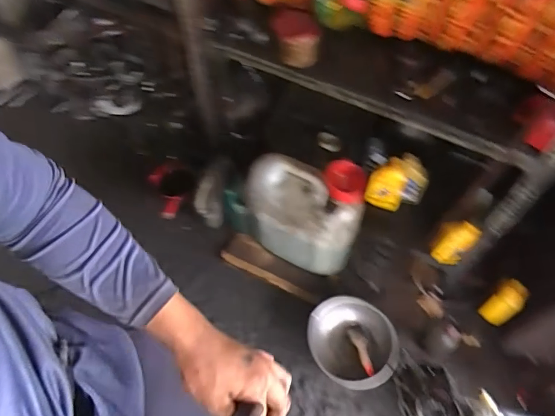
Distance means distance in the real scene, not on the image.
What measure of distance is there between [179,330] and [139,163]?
1.447 metres

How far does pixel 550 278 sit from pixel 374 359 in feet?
1.985

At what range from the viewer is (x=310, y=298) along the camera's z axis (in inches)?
56.95

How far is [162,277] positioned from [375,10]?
77.6 cm

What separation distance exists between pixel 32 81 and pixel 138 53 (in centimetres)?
50.0

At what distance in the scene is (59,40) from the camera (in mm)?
1678

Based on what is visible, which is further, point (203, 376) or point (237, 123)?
point (237, 123)

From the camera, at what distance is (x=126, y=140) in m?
1.766

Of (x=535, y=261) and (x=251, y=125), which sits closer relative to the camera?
(x=535, y=261)

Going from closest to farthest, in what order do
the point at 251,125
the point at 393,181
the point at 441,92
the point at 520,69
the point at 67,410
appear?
the point at 67,410, the point at 520,69, the point at 441,92, the point at 393,181, the point at 251,125

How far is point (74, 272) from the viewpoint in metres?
0.416

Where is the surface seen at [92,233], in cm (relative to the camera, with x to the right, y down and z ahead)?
(-18.6, 2.5, 42.4)

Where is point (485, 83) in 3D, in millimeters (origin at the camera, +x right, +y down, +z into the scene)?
(516, -309, 967)

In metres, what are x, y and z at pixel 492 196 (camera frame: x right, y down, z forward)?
(0.640, -0.033, 1.158)

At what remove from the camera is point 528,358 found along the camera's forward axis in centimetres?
118.6

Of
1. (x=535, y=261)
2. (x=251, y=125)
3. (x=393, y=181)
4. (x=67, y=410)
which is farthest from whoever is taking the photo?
(x=251, y=125)

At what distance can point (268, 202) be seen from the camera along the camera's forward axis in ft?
4.122

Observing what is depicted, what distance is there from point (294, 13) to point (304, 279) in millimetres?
910

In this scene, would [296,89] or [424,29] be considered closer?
[424,29]

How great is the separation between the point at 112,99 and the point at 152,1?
65.8 cm

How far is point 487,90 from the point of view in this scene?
97.5cm

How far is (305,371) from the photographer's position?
1337 mm

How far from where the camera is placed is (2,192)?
0.344m
